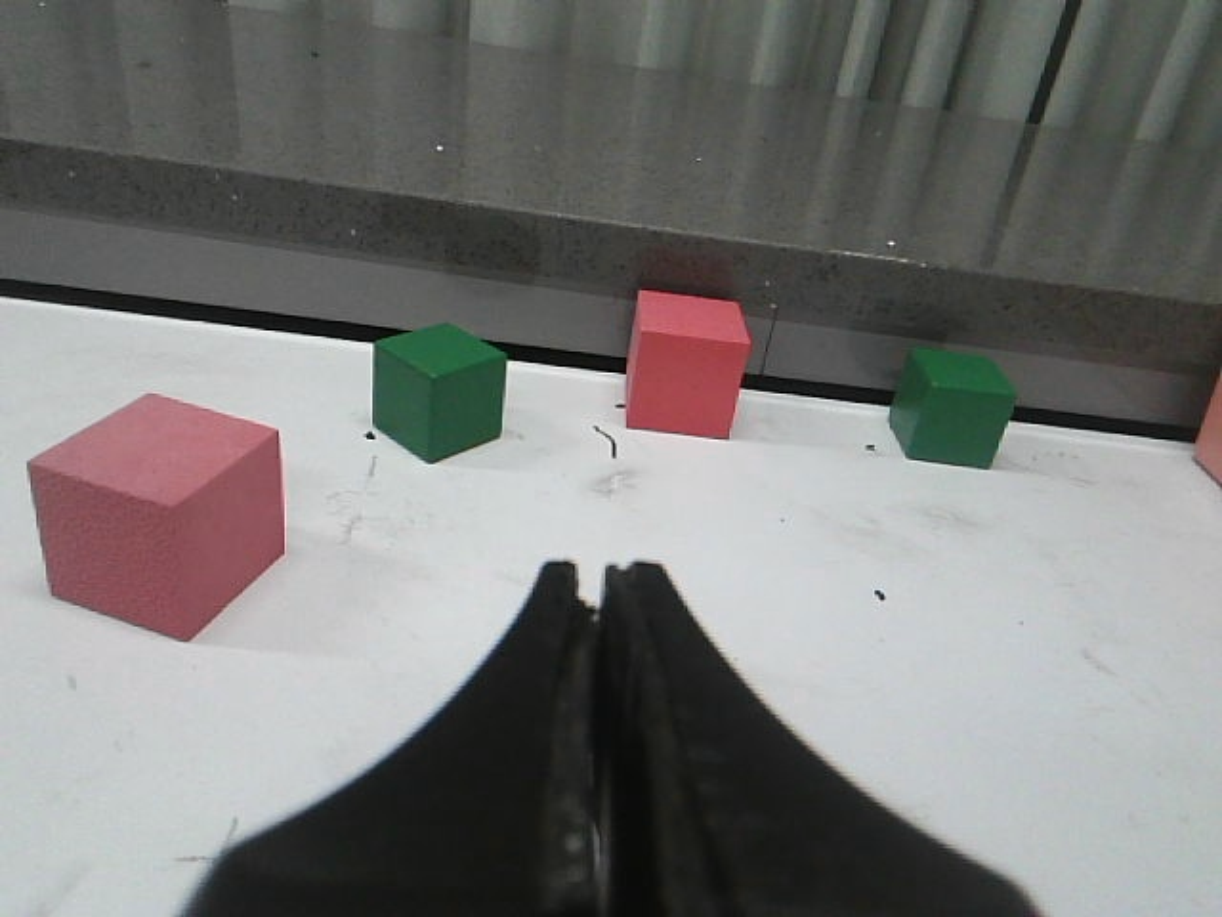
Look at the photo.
Is the width of the red cube at (159, 501) over 19cm? Answer: No.
Is the red cube at (159, 501) on the right-hand or left-hand side of the green cube at (440, 381) in this picture? Answer: Left.
Can you tell me if the green cube at (440, 381) is narrow enough for a gripper that opens to 4.7cm? Answer: No.
